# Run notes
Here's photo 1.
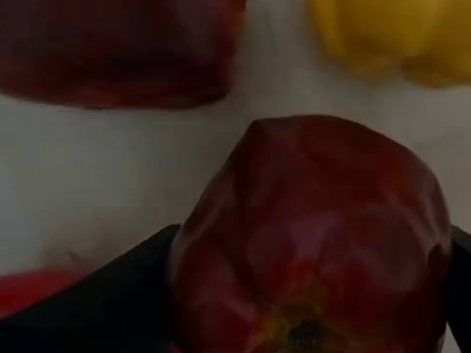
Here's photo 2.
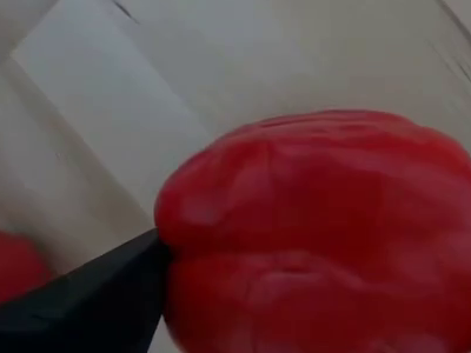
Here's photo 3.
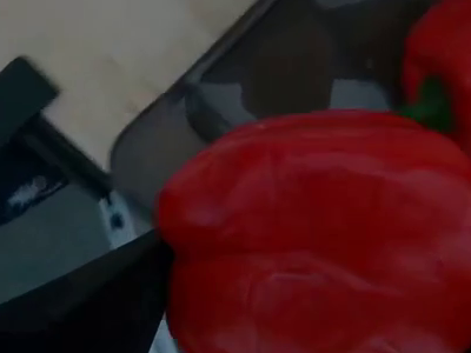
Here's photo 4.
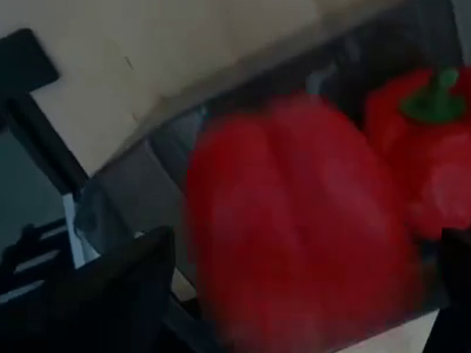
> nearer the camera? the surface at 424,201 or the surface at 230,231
the surface at 230,231
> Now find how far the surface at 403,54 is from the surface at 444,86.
about 0.042 m
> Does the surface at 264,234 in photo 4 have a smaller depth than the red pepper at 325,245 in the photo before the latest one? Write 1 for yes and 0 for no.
0
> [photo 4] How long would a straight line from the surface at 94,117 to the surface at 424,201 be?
about 0.165 m
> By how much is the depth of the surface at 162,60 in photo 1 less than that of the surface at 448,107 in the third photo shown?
0.051 m
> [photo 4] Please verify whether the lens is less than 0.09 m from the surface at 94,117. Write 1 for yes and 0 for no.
0
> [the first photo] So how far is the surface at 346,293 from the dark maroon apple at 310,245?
about 0.011 m
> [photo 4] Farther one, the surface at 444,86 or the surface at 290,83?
the surface at 290,83
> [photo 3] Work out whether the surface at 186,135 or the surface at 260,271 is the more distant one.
the surface at 186,135
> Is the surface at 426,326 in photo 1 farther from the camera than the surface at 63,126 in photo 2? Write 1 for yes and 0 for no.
0
